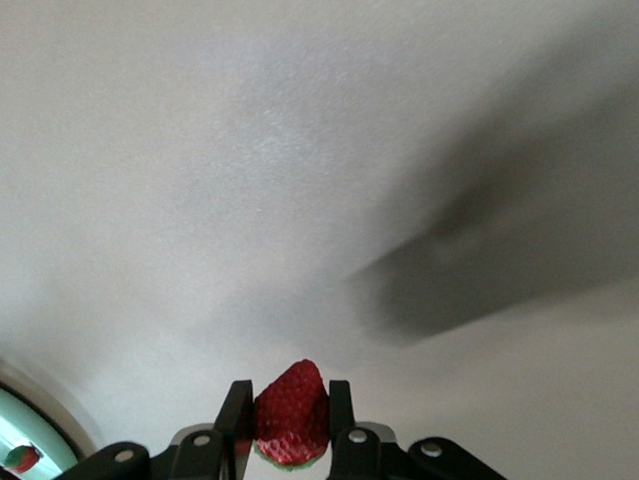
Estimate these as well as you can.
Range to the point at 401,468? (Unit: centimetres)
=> 11 cm
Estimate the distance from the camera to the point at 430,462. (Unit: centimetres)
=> 10 cm
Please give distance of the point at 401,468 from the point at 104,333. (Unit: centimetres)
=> 26 cm
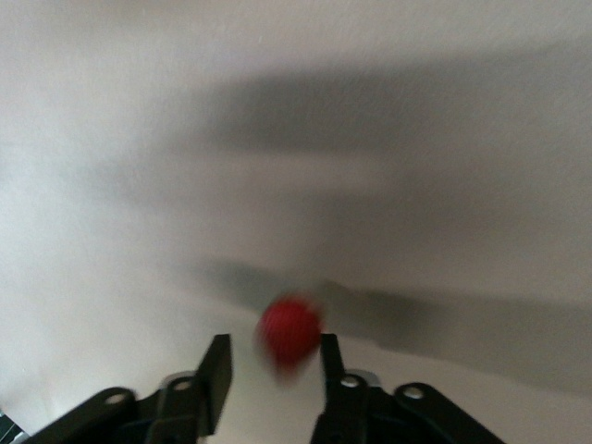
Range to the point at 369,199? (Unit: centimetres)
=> 15 cm
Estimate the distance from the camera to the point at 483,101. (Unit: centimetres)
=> 11 cm
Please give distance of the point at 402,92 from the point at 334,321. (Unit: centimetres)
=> 11 cm
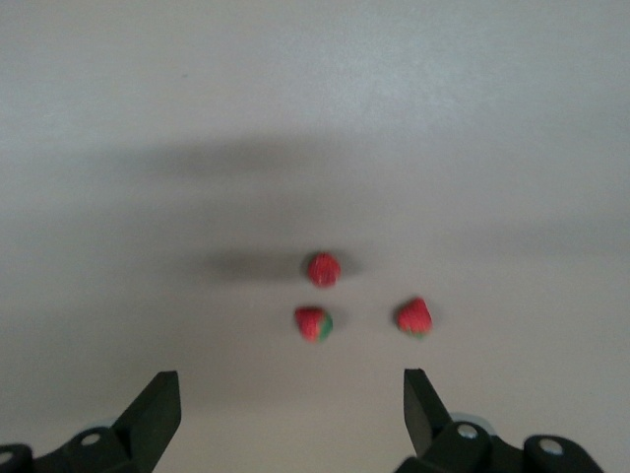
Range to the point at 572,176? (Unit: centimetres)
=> 33 cm
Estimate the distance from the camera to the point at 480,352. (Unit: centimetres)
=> 38 cm
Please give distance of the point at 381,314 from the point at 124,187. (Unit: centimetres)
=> 27 cm
